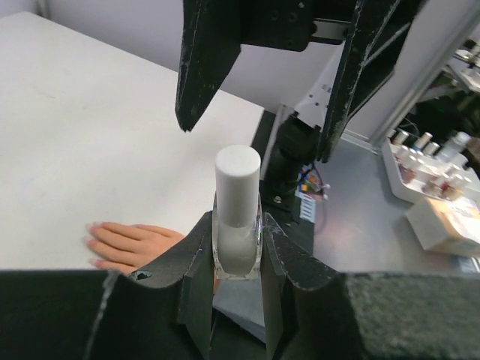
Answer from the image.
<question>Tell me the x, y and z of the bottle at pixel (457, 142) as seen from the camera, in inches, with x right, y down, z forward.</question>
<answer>(23.1, -4.5, 31.1)</answer>
